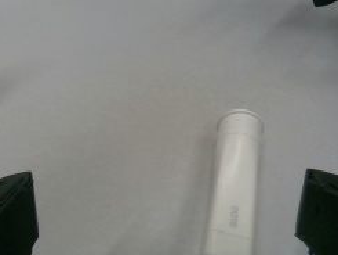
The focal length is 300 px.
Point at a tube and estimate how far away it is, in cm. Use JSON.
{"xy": [233, 201], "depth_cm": 13.3}
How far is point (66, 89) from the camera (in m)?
0.22
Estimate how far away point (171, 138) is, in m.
0.19
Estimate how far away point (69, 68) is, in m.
0.24
